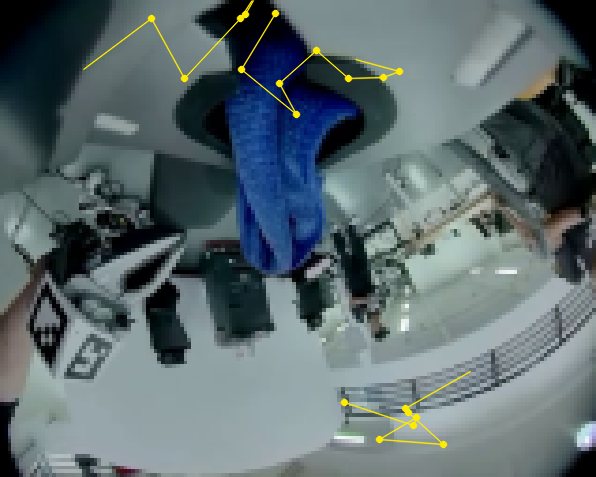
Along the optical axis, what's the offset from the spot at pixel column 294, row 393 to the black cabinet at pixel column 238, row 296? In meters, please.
-0.44m
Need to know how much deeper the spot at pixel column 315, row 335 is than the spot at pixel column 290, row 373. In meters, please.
0.94m
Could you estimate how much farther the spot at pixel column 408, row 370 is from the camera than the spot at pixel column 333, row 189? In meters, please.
0.39m
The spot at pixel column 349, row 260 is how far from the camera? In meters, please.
1.96m
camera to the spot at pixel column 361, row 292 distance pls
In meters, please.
1.78m
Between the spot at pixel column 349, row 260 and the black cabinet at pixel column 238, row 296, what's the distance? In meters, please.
1.39m
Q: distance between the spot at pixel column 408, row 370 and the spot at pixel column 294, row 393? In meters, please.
2.04m
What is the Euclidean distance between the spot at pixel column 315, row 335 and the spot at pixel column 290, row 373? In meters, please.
1.06m
